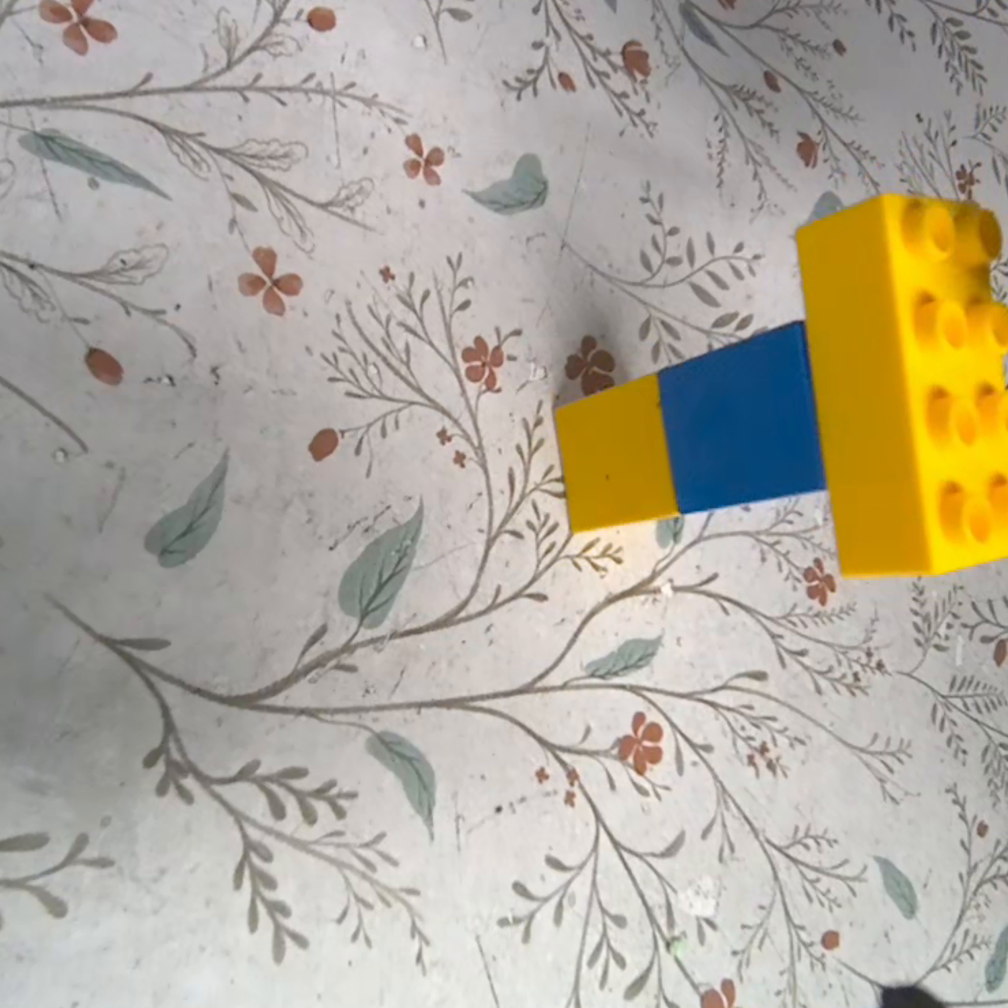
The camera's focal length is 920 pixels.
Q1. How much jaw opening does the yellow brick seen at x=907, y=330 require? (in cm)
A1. 3.1 centimeters

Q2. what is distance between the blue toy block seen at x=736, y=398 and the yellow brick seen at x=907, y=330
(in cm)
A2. 4.0 centimeters

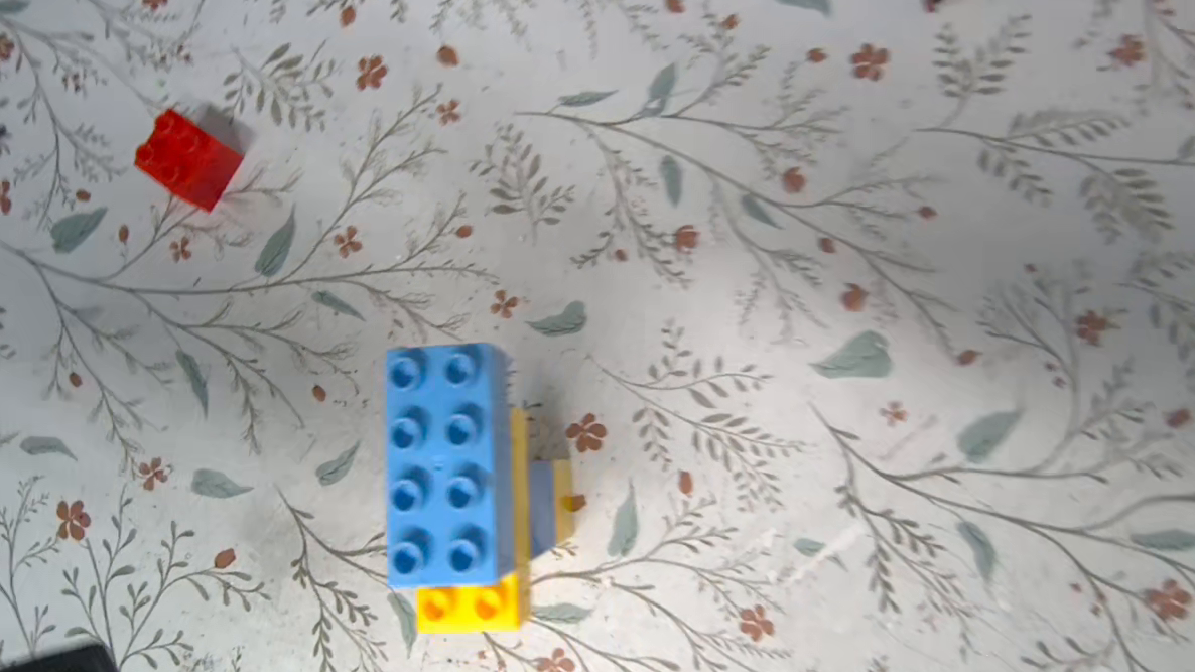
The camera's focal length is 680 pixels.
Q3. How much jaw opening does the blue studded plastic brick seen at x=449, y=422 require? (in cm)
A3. 3.5 centimeters

